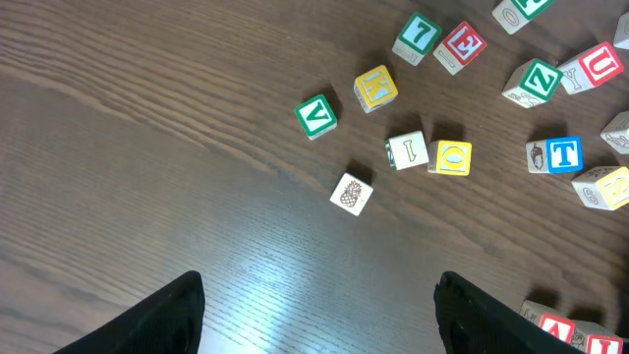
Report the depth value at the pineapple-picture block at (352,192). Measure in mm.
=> 292 mm
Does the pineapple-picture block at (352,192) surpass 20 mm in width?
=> Yep
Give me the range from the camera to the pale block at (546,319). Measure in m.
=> 0.286 m
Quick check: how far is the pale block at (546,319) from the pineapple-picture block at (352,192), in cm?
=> 21.0 cm
